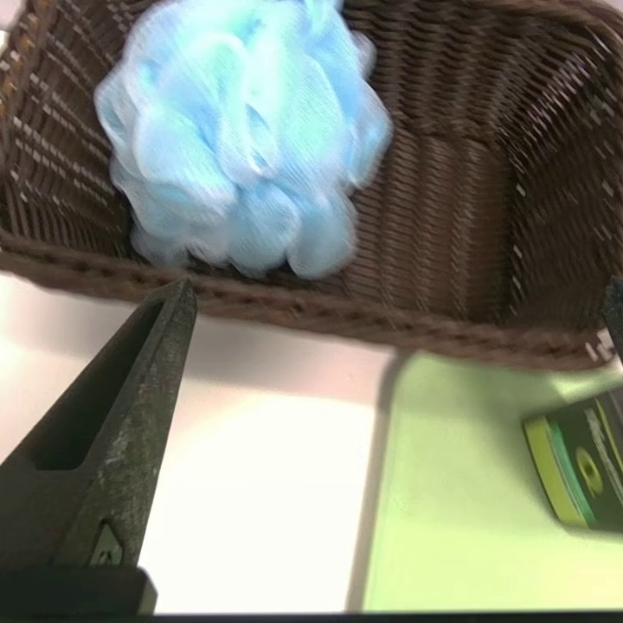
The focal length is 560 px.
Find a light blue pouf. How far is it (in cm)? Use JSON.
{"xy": [244, 138], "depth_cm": 22.9}
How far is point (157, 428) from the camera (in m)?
0.10
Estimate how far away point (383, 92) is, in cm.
34.9
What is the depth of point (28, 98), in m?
0.26
